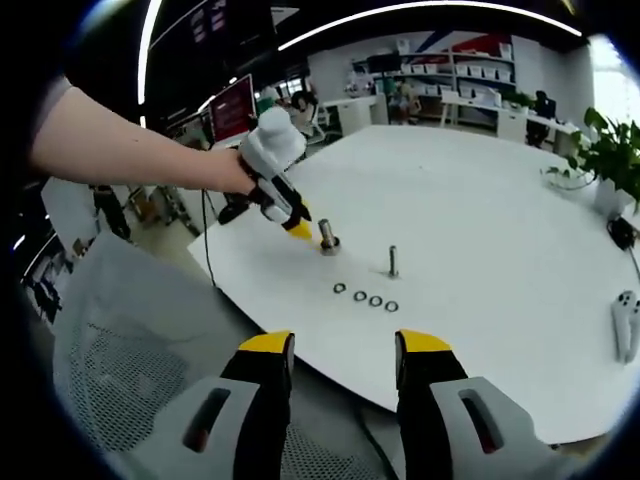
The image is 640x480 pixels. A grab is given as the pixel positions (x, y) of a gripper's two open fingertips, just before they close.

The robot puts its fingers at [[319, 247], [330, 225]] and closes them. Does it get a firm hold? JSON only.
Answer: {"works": true}

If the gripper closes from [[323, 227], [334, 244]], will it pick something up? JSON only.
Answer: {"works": true}

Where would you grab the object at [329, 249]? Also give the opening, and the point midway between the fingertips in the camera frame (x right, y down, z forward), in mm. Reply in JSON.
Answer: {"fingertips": [[310, 241], [344, 229]], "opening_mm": 64, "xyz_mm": [-16, -7, 368]}

